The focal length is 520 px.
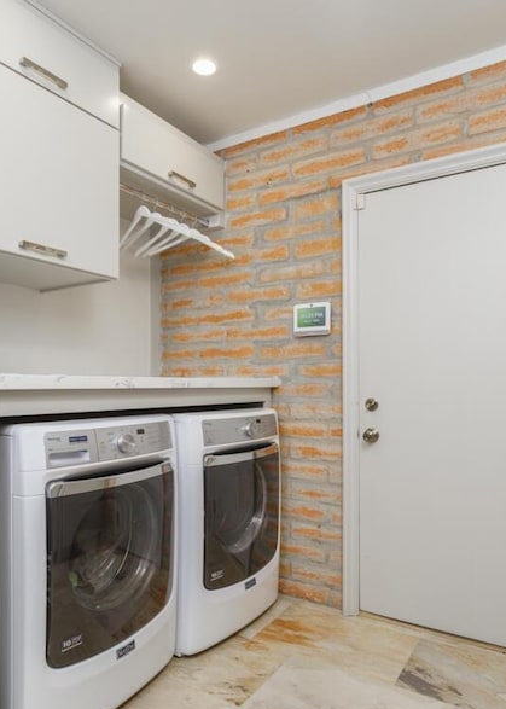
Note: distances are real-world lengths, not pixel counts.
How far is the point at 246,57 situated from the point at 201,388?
1.34 m

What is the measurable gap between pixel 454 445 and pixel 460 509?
26cm

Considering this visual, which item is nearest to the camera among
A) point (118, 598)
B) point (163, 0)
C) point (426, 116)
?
point (118, 598)

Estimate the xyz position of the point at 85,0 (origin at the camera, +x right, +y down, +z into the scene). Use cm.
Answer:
(-57, -119, 185)

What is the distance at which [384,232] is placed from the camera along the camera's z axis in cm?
236

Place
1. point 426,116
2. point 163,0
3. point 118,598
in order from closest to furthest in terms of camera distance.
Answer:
point 118,598, point 163,0, point 426,116

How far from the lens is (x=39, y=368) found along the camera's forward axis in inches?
92.2

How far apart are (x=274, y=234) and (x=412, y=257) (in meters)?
0.70

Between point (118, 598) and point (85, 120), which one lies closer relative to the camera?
point (118, 598)

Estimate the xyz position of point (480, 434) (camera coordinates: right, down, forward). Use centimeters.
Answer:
(91, 33, 210)

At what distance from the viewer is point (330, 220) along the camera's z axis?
98.5 inches

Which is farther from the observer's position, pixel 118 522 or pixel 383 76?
pixel 383 76

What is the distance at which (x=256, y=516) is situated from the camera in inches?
85.1

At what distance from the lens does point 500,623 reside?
1.99m

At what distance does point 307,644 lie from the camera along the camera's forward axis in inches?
77.8

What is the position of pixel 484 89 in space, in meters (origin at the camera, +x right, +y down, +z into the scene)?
(0.91, -1.03, 2.21)

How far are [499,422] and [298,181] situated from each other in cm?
143

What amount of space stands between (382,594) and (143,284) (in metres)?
2.03

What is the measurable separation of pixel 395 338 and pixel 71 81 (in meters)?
1.61

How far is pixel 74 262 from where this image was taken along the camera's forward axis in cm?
194

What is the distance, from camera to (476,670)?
1.82m

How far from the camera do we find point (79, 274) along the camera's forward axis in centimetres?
205

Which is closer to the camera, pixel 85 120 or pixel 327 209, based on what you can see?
pixel 85 120
